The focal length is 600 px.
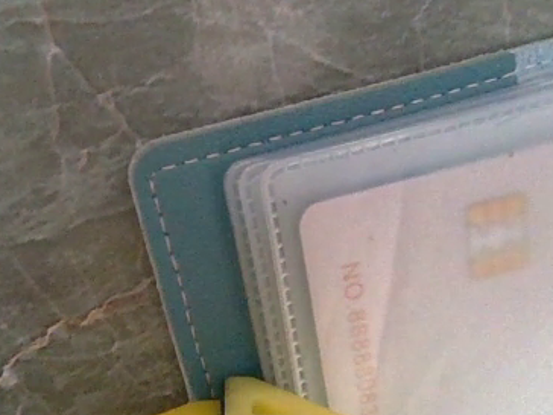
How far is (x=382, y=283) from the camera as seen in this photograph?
85 mm

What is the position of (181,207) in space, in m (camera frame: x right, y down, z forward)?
(-0.014, 0.000, 0.084)

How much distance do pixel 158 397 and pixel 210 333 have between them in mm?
14

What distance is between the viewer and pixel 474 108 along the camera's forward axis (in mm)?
83

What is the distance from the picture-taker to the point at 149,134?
0.267ft

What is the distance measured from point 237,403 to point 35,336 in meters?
0.031

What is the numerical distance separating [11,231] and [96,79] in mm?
24

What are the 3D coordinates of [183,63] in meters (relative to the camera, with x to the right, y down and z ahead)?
(-0.013, -0.020, 0.080)

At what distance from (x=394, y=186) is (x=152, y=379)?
0.047 m

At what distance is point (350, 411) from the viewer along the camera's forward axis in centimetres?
9.0

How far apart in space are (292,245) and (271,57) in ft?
0.087

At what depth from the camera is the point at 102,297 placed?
0.281 ft

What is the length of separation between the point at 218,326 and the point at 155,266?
0.50 inches

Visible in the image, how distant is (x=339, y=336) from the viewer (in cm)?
8.6

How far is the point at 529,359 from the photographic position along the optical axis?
0.094 meters

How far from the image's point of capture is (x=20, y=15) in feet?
0.237

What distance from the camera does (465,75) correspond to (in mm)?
91

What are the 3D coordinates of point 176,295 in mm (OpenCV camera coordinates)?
(-15, 13, 88)
